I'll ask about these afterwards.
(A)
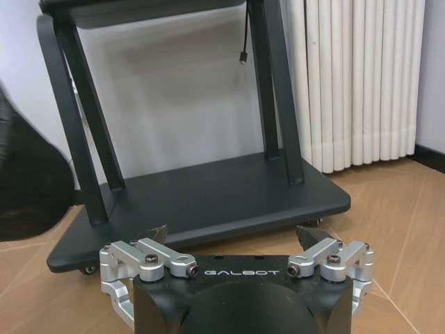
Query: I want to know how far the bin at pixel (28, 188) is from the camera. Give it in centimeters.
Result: 35.8cm
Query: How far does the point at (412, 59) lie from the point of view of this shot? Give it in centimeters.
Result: 78.8cm
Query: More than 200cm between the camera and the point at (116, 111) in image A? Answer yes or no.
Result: no
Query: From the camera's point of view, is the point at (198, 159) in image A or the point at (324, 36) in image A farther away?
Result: the point at (198, 159) in image A
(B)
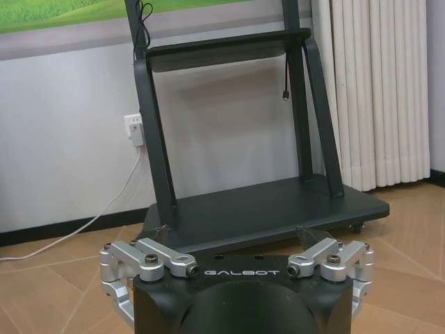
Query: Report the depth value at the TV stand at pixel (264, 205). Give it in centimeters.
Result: 86.7cm
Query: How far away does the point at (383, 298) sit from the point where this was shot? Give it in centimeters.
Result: 52.9cm
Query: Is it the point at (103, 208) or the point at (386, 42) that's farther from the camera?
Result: the point at (103, 208)
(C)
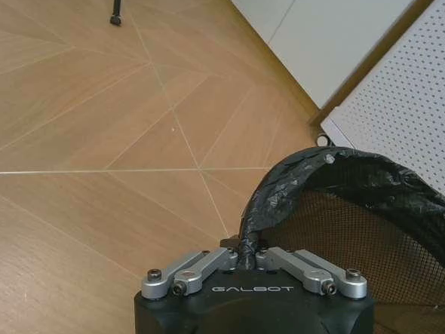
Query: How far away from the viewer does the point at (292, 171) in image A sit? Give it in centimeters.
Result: 70.8cm
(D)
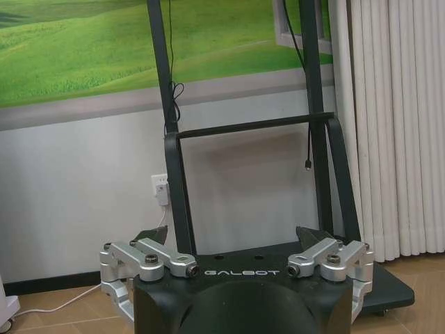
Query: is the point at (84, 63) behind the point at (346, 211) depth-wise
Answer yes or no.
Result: yes
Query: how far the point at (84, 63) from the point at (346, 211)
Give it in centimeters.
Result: 107.1cm
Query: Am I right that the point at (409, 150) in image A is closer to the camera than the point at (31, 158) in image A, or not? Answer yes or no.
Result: no
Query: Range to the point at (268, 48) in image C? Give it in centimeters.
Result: 129.8cm
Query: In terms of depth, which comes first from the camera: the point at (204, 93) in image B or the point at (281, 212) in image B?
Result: the point at (281, 212) in image B
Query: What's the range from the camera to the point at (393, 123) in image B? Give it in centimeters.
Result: 98.0cm
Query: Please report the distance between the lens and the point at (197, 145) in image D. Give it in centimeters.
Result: 108.4cm
